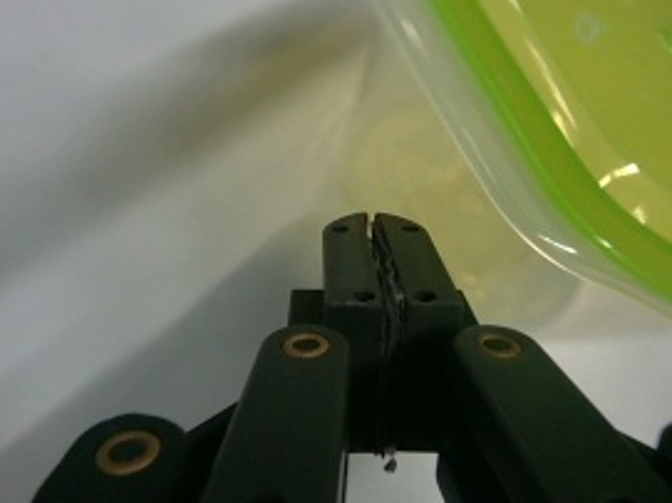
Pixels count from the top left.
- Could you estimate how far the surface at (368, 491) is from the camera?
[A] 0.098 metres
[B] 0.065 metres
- A
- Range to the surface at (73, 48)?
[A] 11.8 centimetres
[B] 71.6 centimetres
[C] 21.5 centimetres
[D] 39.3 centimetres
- A
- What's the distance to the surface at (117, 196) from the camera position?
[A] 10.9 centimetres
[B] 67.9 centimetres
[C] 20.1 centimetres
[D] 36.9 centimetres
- A
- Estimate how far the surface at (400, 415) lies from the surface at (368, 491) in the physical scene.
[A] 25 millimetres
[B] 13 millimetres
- A
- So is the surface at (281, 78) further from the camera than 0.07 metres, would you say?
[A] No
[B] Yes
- B
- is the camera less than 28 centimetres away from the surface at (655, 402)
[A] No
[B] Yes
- B
